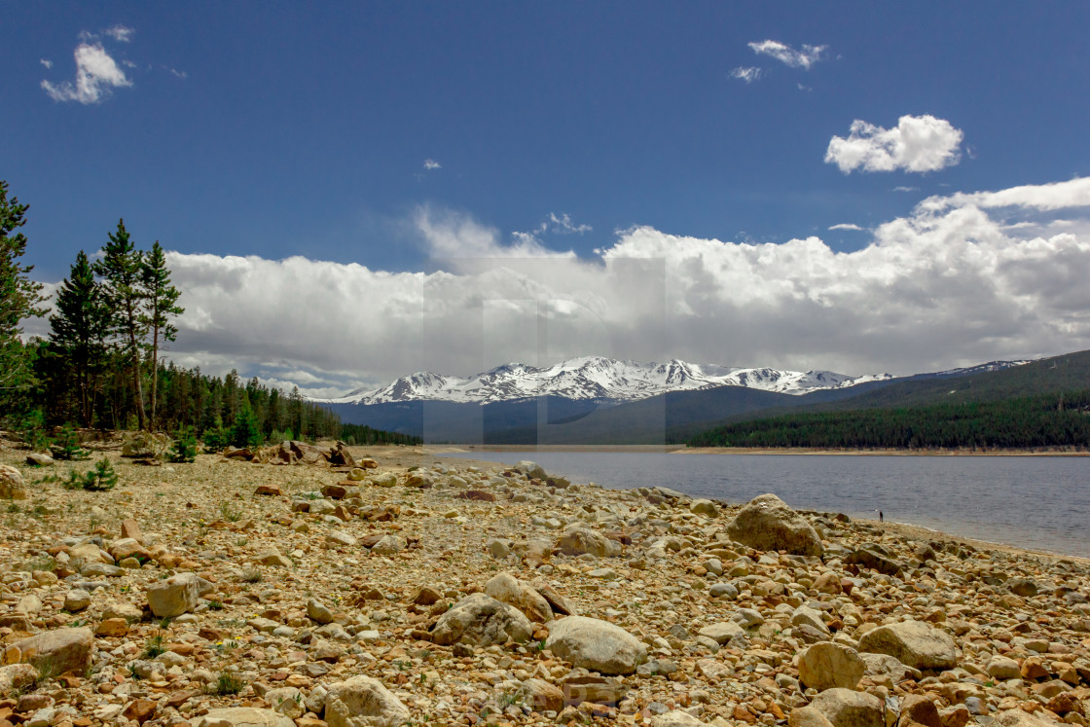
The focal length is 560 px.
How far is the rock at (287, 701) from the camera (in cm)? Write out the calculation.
Edge pixels: (264, 697), (304, 697)
Actual size ≈ 37.6 cm
Apparent size = 304 - 264 = 40 px
Distance = focal length · actual size / apparent size = 560 · 37.6 / 40 = 526.4 cm
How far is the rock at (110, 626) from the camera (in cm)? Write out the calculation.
Edge pixels: (96, 627), (129, 627)
Actual size ≈ 36.6 cm
Apparent size = 129 - 96 = 33 px
Distance = focal length · actual size / apparent size = 560 · 36.6 / 33 = 621.1 cm
